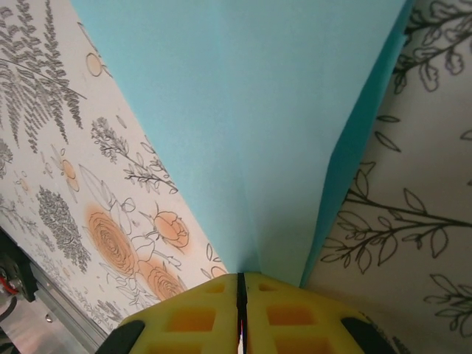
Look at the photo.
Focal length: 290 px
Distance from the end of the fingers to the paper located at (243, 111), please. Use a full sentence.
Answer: From the end effector fingertips to the paper located at (243, 111) it is 5.7 cm.
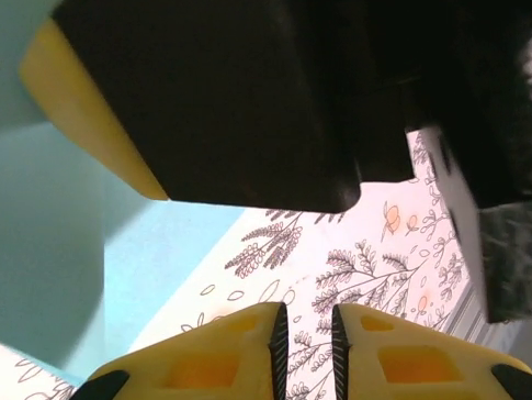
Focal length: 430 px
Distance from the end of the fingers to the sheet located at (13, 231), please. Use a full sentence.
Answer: From the end effector fingertips to the sheet located at (13, 231) it is 7.0 cm.
